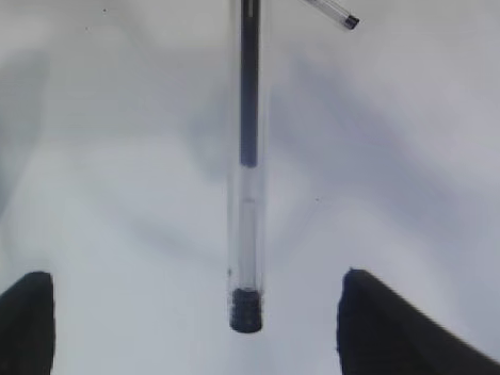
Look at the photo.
How far to the left or right of where the gripper is pointing is the pen at (x=244, y=206), in centimetres? Just the number. Positive means left.
-3.5
From where this photo was taken, how far away is the pen at (x=244, y=206), in centimetres? Just the number.
35.6
